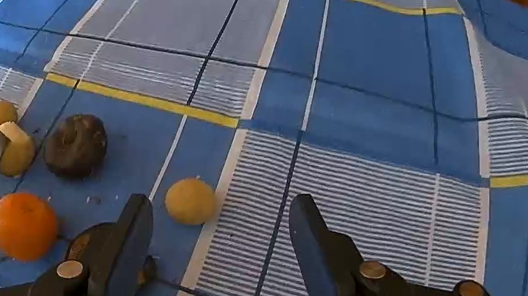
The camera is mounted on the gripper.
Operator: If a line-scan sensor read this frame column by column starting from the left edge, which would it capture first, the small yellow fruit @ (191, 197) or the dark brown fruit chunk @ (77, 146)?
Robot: the dark brown fruit chunk
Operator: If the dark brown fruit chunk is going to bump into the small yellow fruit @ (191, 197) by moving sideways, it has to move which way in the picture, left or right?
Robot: right
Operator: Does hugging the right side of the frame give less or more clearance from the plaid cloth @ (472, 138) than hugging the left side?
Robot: less
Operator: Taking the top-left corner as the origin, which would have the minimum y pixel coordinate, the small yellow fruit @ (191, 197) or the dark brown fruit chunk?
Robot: the dark brown fruit chunk
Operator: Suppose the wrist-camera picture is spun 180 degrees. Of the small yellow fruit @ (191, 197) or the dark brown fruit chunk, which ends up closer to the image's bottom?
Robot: the dark brown fruit chunk
